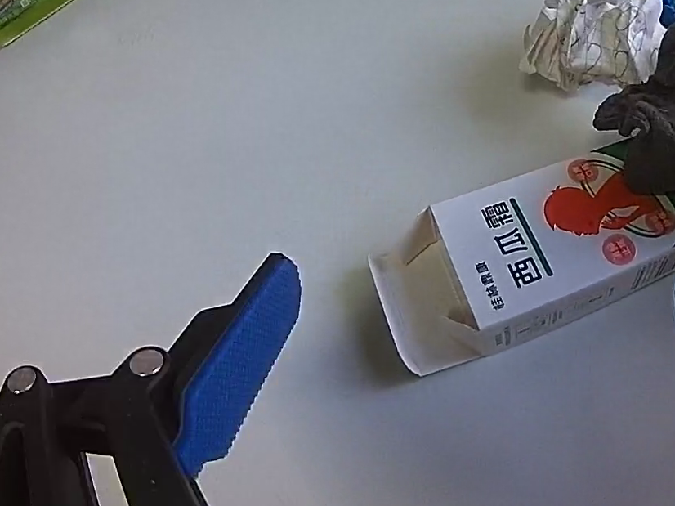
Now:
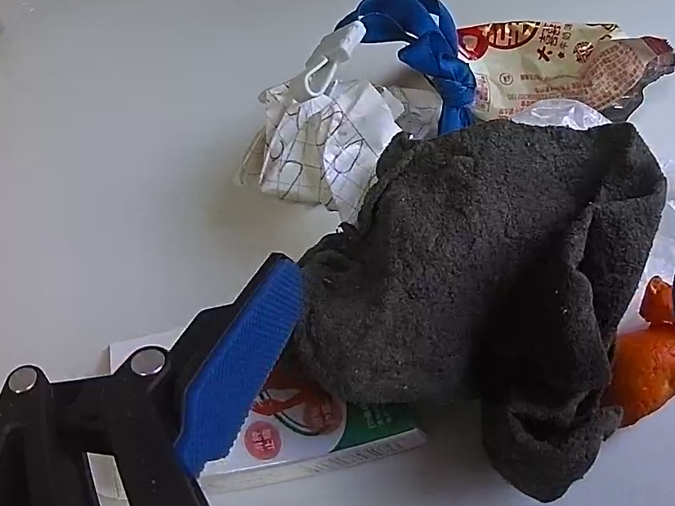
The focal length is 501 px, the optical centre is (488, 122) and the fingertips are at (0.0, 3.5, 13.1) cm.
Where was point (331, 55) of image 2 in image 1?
out of view
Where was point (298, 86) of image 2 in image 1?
out of view
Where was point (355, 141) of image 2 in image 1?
[642, 29]
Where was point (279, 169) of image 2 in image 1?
[586, 49]
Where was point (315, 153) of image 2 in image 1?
[613, 38]
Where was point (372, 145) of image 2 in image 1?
[649, 34]
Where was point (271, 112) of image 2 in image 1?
[562, 11]
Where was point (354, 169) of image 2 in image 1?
[641, 50]
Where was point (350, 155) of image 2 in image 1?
[639, 39]
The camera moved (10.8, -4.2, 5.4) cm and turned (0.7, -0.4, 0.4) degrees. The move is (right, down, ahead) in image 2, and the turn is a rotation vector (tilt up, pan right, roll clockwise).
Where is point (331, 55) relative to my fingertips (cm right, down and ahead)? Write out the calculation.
Match in image 1: out of view, so can't triangulate
Depth ≈ 16.6 cm
Right of the camera ≈ -5.4 cm
Down from the camera ≈ -2.3 cm
Offset = (right, down, depth) − fingertips = (-5.4, -2.3, 16.6) − (0.0, 3.5, 13.1) = (-5.4, -5.8, 3.5) cm
If I closed now, would that point be between the fingertips? no
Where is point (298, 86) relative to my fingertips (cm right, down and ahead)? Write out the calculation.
Match in image 1: out of view, so can't triangulate
Depth ≈ 15.8 cm
Right of the camera ≈ -6.3 cm
Down from the camera ≈ -1.2 cm
Offset = (right, down, depth) − fingertips = (-6.3, -1.2, 15.8) − (0.0, 3.5, 13.1) = (-6.3, -4.7, 2.7) cm
If I closed now, would that point be between the fingertips? no
